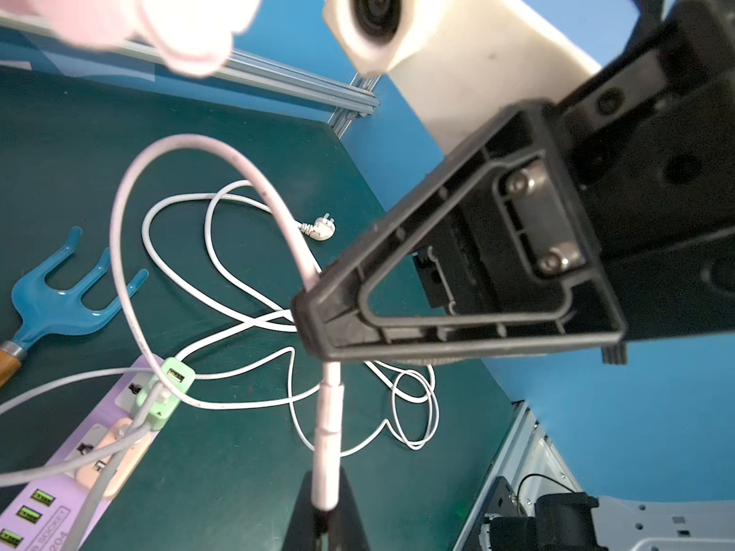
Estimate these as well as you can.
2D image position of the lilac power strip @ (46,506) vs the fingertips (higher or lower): Lower.
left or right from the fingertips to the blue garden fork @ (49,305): Left.
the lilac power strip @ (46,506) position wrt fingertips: 176 mm left / 109 mm down / 56 mm forward.
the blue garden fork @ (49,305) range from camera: 257 mm.
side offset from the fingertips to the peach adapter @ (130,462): 134 mm left.
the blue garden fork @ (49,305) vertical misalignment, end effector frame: 32 mm down.
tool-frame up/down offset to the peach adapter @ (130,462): 102 mm down.
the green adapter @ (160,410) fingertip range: 167 mm.
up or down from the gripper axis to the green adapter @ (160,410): Down.
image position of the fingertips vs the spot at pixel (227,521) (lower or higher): Higher.
